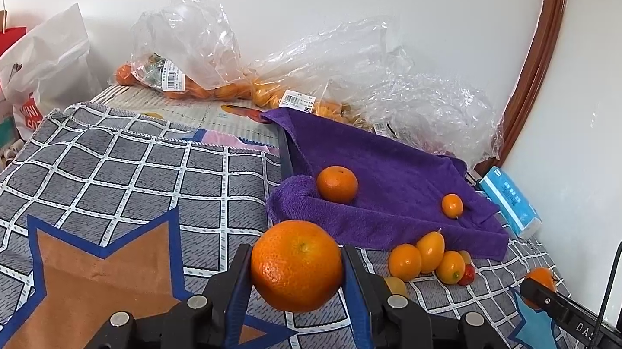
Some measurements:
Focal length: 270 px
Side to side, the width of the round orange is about 38 millimetres.
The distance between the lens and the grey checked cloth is 205 millimetres.
